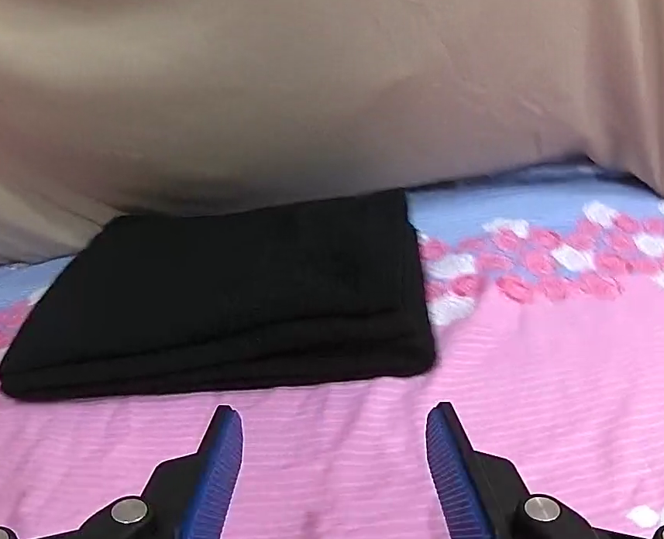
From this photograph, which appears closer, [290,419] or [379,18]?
[290,419]

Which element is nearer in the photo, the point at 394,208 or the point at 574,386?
the point at 574,386

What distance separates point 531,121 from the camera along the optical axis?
1.285 feet

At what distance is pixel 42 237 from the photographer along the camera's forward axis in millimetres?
495

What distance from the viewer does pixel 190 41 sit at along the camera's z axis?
326 millimetres

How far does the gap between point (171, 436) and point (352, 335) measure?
117mm

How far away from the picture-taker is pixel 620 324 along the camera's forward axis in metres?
0.272

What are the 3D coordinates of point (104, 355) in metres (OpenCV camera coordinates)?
(-0.141, 0.052, 0.271)

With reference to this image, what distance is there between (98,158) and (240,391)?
266 millimetres

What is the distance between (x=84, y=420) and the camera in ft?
0.869

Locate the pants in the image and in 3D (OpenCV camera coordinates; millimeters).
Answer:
[230, 298], at (-60, 17, 278)

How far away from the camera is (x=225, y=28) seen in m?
0.321

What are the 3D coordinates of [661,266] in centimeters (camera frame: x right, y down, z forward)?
(26.6, -0.6, 32.1)

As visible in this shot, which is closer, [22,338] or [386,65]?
[22,338]

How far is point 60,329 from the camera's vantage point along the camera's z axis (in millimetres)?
292

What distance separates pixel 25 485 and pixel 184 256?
20.0cm

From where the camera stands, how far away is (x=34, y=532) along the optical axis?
18.6cm

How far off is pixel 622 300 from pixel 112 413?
0.352 metres
